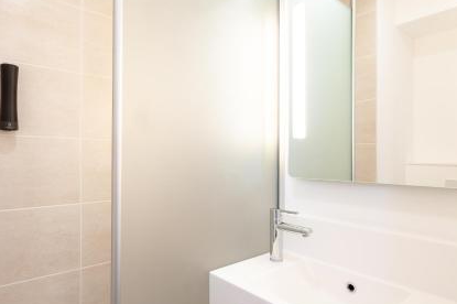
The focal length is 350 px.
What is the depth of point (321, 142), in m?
1.214
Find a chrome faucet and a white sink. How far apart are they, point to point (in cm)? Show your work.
Chrome faucet: pixel (279, 232), depth ≈ 119.0 cm
White sink: pixel (330, 293), depth ≈ 109.1 cm
Difference across the image ≈ 22.9 cm
Depth difference = 119.0 - 109.1 = 9.9 cm
Straight-line distance = √(difference across the image² + depth difference²) = √(22.9² + 9.9²) = 24.9 cm
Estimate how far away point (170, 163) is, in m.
1.006
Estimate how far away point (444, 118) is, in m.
0.942
